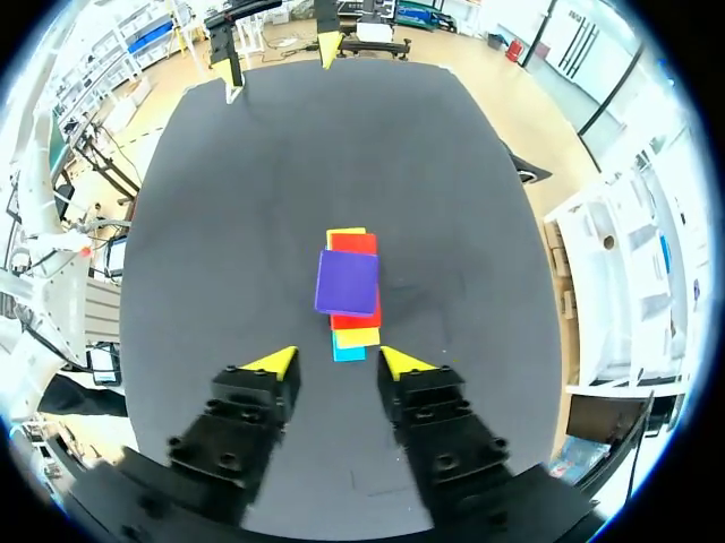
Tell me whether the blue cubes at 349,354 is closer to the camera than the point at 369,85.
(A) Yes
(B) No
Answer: (A)
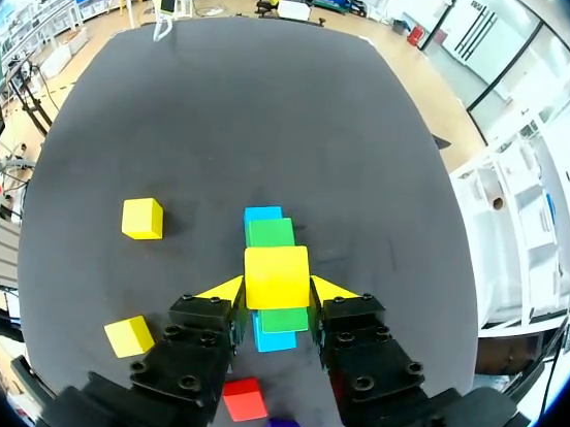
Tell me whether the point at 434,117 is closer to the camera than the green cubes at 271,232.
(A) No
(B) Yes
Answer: (A)
